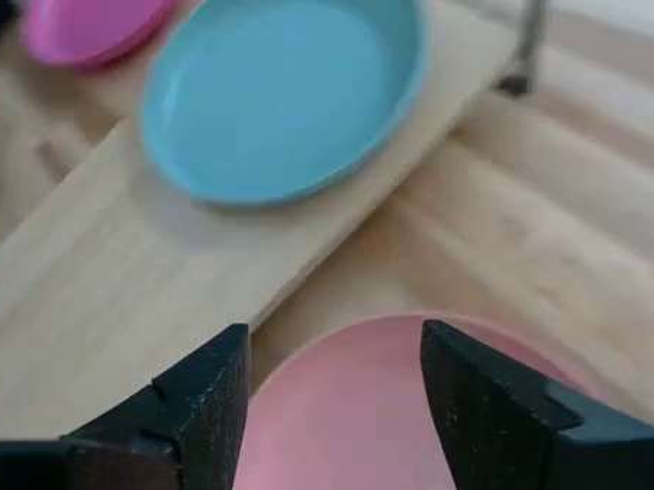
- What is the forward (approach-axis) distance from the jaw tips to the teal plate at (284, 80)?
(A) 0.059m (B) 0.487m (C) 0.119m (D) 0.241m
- (D) 0.241m
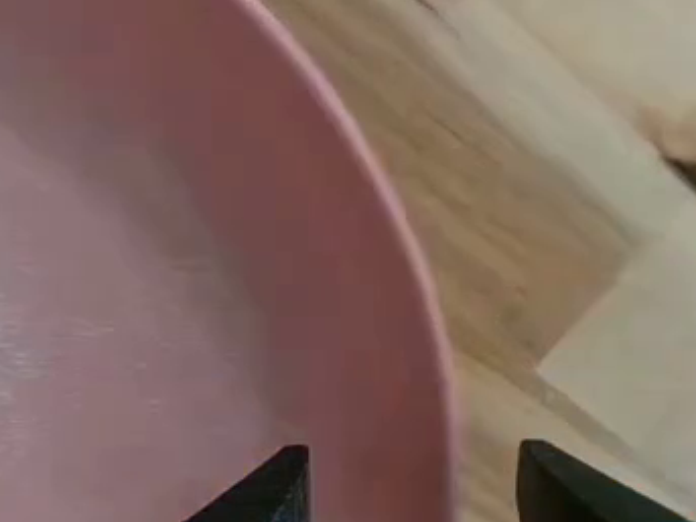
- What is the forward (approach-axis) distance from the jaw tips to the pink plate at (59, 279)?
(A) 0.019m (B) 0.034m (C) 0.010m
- (B) 0.034m
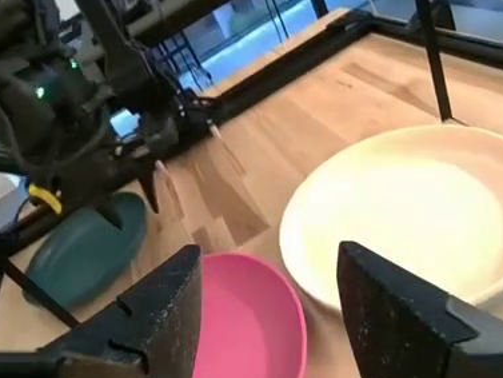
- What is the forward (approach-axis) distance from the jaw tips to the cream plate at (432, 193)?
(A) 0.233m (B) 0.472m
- (A) 0.233m
